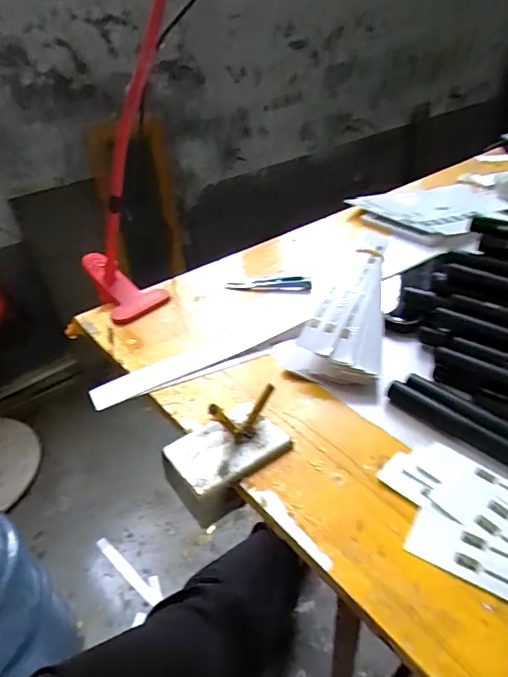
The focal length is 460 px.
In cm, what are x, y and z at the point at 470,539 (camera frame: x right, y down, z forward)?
(12.9, 12.0, 27.2)

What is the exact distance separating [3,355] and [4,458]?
394 millimetres

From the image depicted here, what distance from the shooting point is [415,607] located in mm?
248

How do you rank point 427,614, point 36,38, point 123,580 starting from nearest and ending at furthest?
point 427,614, point 123,580, point 36,38

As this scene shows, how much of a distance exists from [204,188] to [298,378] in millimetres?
1501

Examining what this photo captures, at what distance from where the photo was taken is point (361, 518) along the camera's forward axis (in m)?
0.29

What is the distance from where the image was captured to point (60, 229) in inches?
54.10

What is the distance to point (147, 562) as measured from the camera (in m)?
1.01

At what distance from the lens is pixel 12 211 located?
1291mm

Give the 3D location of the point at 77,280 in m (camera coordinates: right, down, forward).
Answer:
(-0.559, -0.183, 1.452)

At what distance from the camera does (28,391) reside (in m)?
1.50

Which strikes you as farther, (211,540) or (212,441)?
(211,540)

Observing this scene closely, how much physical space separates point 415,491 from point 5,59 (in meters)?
1.50

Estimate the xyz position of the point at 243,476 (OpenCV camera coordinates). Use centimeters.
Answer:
(-0.7, 9.6, 31.8)

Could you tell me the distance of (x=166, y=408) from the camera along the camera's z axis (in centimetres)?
38.2

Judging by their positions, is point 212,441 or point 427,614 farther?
point 212,441

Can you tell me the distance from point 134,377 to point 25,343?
4.102 ft

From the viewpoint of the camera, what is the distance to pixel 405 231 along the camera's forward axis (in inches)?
23.91

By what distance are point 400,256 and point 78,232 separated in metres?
1.09

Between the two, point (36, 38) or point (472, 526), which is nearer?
point (472, 526)

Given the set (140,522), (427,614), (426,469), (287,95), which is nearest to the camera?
(427,614)

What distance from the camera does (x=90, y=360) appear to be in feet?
5.01

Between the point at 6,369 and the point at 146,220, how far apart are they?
66.4 centimetres
